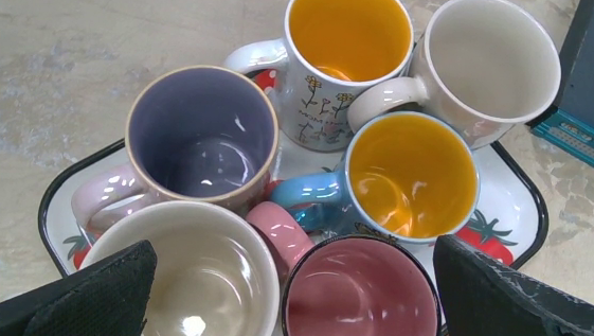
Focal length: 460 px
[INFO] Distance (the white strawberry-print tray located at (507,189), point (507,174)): 1.3 centimeters
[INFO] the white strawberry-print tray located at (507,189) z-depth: 39.8 centimeters
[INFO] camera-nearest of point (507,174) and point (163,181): point (163,181)
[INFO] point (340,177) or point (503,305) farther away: point (340,177)
